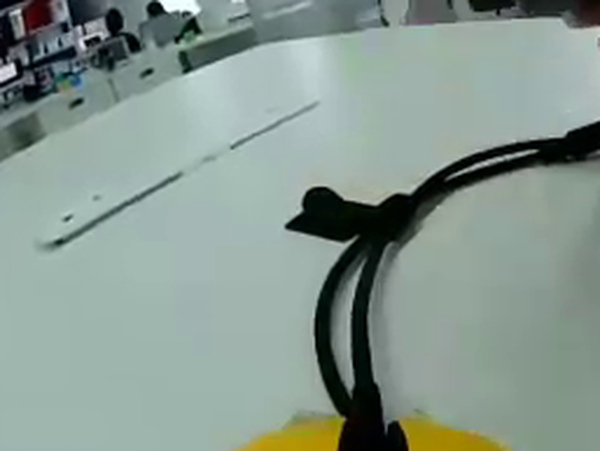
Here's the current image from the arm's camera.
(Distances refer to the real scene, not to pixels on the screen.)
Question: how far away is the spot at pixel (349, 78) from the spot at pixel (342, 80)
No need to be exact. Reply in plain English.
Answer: Between the spot at pixel (342, 80) and the spot at pixel (349, 78), the distance is 0.01 m.

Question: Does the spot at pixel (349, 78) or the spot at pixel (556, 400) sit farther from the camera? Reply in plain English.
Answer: Given the spot at pixel (349, 78) and the spot at pixel (556, 400), the farther one from the lens is the spot at pixel (349, 78).

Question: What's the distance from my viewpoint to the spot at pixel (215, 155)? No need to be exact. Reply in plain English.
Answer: Relative to the camera, the spot at pixel (215, 155) sits at a depth of 0.42 m.

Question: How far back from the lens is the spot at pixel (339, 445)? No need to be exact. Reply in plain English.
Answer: Relative to the camera, the spot at pixel (339, 445) sits at a depth of 0.09 m.

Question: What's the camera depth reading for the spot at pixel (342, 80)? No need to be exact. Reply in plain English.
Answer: The distance between the lens and the spot at pixel (342, 80) is 0.56 m.

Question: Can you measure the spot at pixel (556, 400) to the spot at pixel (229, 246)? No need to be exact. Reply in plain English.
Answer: Measured point to point, the spot at pixel (556, 400) and the spot at pixel (229, 246) are 0.18 m apart.

